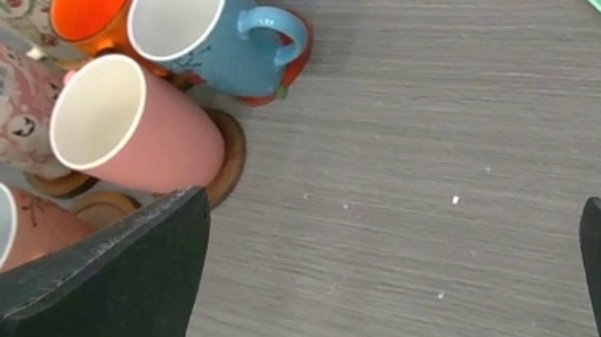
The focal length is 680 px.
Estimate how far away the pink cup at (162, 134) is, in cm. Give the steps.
True size ≈ 12.1 cm
Edge pixels: (58, 97), (224, 157)
Size in the image = √((224 - 58)² + (157 - 97)²) = 177 px
Depth = focal length × true size / size in the image = 680 × 12.1 / 177 = 46.5 cm
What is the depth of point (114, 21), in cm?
50.0
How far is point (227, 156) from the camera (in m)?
0.524
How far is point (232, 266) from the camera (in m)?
0.496
